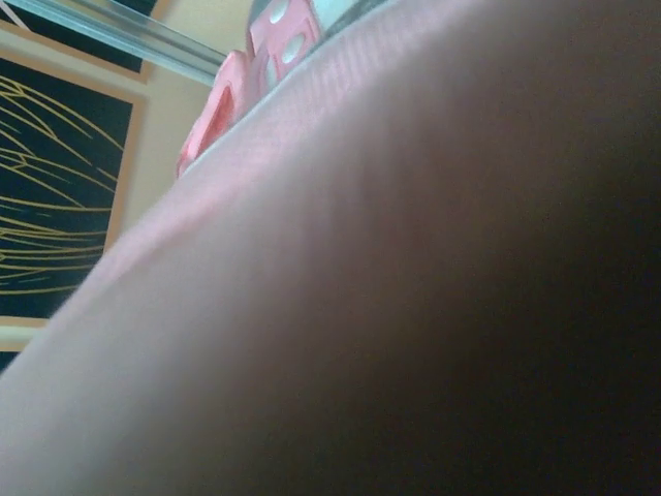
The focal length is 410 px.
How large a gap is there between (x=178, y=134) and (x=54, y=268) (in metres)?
0.25

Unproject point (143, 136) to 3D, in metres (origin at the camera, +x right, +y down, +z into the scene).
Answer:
(-0.265, -0.163, 0.574)

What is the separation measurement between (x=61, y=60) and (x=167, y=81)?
5.11 inches

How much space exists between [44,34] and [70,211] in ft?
0.72

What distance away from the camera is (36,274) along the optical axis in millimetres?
510

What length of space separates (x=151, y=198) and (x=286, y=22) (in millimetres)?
477

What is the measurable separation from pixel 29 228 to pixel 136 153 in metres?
0.17

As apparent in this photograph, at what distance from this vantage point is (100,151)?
1.789 feet

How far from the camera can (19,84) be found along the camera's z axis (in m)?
0.49

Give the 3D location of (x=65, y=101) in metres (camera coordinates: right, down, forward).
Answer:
(-0.341, -0.194, 0.521)

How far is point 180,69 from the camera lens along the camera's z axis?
584mm

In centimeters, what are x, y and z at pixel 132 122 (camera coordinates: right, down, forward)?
(-27.6, -18.2, 56.6)

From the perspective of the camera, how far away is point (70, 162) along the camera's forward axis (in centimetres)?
52.7

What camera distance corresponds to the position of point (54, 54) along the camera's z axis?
512 millimetres

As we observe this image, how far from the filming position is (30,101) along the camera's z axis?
0.50m

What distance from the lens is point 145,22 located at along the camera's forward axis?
0.54 m

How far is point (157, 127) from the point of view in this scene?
0.58 m

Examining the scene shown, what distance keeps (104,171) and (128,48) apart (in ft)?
0.56
